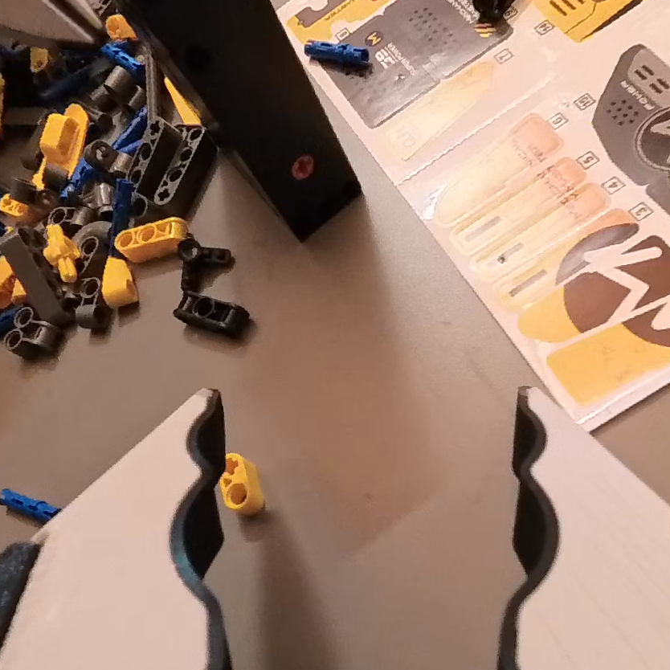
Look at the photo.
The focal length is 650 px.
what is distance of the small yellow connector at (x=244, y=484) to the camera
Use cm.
Approximately 16.1 cm
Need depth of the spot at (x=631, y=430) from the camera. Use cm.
Approximately 13.9 cm
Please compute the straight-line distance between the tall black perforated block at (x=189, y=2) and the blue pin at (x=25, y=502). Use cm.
Approximately 13.5 cm
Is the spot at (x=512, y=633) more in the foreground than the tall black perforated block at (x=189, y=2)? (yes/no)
Yes
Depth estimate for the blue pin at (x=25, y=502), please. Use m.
Approximately 0.187 m
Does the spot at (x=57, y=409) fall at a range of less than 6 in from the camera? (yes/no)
No
